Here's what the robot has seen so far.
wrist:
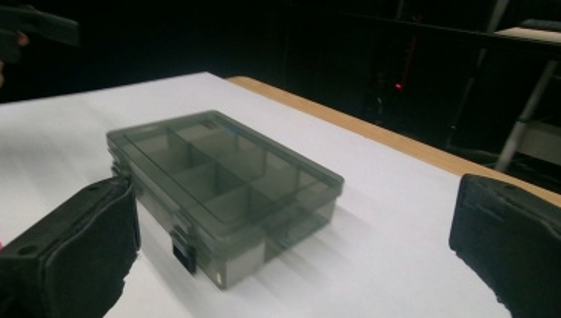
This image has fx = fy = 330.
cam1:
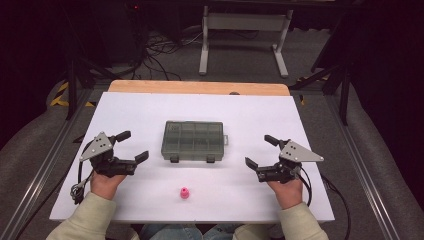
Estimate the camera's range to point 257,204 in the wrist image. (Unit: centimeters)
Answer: about 24.7 centimeters
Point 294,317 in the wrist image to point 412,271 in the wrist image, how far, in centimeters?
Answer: about 10.7 centimeters
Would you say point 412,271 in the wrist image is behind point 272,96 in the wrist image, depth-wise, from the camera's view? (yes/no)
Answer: no
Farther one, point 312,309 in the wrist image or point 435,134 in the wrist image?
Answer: point 435,134 in the wrist image
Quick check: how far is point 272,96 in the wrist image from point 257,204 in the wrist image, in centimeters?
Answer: about 44.4 centimeters
